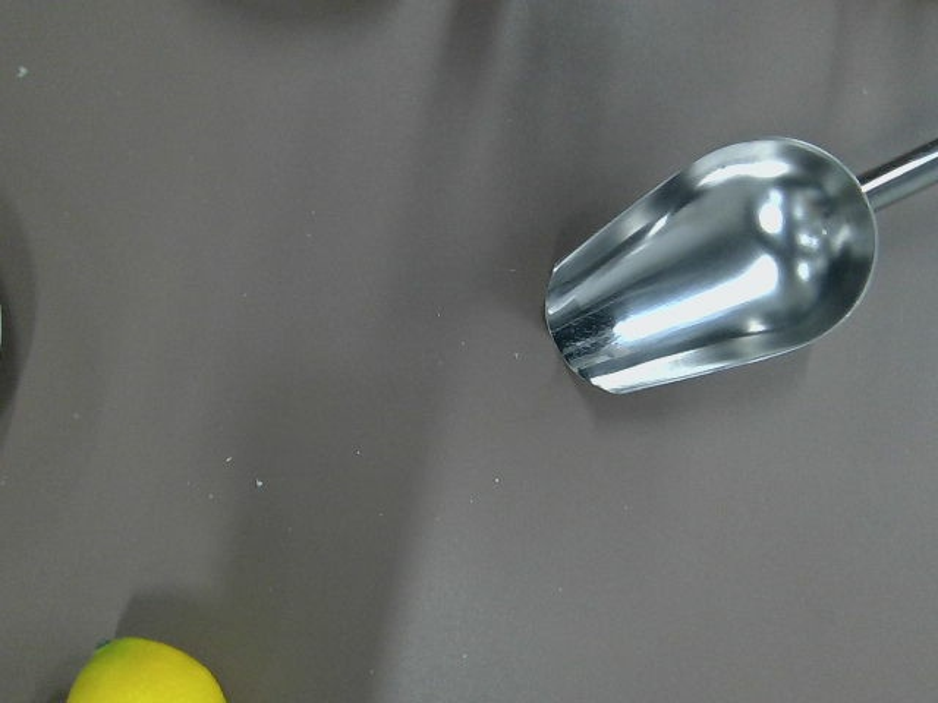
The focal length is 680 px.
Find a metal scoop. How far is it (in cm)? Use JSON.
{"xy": [743, 257], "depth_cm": 31.7}
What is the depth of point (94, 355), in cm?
34.2
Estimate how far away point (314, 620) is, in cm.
33.4
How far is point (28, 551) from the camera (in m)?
0.337
